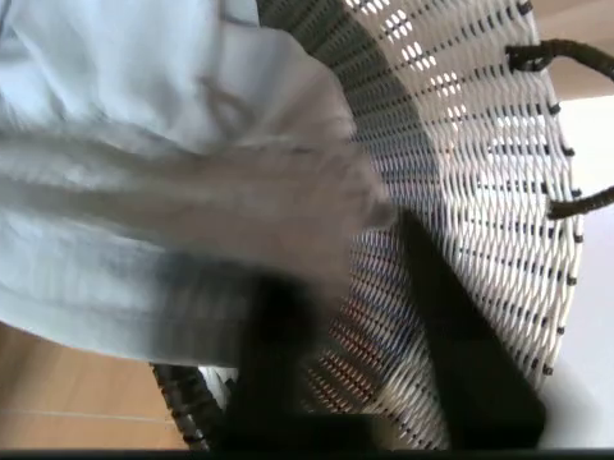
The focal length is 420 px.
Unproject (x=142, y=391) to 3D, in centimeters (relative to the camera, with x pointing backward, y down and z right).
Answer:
(-59.8, 23.0, -23.1)

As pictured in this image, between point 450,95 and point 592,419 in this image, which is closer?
point 450,95

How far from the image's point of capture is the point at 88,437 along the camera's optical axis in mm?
575

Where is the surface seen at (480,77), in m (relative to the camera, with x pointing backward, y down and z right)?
(-0.333, -0.125, 0.143)

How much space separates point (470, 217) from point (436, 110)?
11.3 centimetres

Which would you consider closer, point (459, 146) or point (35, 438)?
point (459, 146)

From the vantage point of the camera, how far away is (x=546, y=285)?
36.3 cm

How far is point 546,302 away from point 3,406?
62.2 cm

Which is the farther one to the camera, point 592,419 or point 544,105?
point 592,419

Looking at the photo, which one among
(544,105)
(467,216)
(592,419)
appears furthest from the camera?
(592,419)

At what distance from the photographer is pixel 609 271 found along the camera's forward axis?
623 millimetres

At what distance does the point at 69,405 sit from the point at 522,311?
1.858 feet

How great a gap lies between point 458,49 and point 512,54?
0.048 metres

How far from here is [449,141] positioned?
0.396 m

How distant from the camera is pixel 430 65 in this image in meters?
0.361

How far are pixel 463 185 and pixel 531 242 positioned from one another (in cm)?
8.3

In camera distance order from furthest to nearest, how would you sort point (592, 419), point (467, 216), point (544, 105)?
point (592, 419) > point (467, 216) > point (544, 105)

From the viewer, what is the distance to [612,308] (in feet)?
2.002

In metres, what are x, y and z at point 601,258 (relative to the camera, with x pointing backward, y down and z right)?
(-0.635, 0.046, 0.471)

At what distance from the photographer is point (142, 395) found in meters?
0.599

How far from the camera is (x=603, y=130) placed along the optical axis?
26.79 inches

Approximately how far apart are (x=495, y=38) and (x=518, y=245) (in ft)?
0.609

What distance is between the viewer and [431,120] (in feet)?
1.304
